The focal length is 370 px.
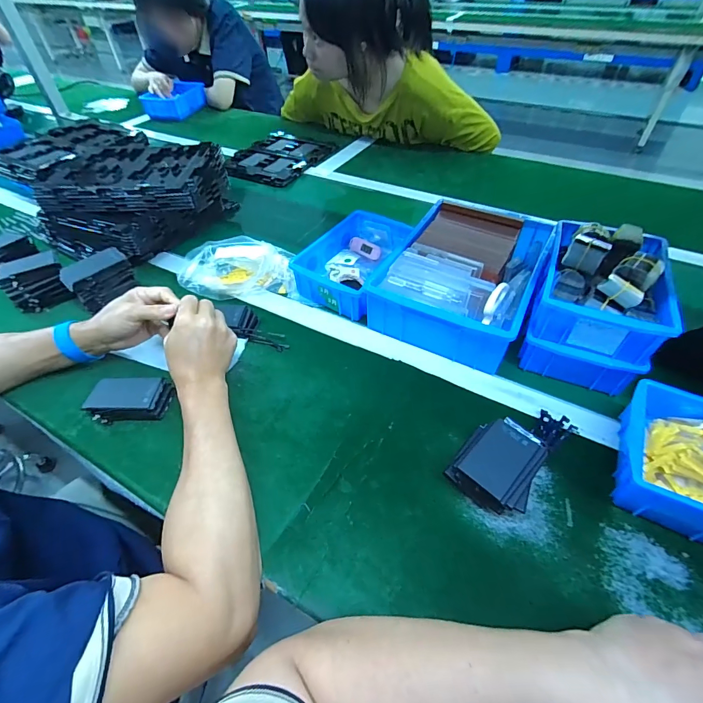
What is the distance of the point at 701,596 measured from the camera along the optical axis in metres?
0.329

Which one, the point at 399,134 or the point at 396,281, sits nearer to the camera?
the point at 396,281

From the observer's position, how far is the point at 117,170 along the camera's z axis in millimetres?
725

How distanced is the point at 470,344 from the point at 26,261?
68.3cm

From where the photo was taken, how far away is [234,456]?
0.374m

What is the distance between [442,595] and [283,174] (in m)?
0.929

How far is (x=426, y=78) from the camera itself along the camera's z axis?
3.023 ft

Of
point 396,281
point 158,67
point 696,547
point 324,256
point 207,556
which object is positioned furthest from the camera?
point 158,67

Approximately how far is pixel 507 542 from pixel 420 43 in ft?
3.642

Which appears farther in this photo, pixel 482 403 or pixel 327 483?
pixel 482 403

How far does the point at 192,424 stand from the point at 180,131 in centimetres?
120.1

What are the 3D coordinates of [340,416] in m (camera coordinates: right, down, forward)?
(-0.014, 0.081, 0.457)

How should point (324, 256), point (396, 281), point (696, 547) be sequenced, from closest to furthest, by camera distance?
point (696, 547) < point (396, 281) < point (324, 256)

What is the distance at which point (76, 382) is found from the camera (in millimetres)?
507

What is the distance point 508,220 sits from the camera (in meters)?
0.614

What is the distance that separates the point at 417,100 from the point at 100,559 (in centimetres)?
114.0

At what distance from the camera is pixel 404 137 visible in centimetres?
105.1

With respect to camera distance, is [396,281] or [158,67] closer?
[396,281]

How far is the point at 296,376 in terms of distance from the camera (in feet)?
1.636

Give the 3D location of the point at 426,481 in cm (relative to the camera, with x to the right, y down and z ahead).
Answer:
(8.0, 13.8, 39.4)

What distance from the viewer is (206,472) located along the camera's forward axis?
34.9 centimetres

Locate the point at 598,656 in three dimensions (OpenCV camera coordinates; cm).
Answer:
(15.7, 19.4, 23.6)

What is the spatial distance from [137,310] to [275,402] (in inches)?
8.27
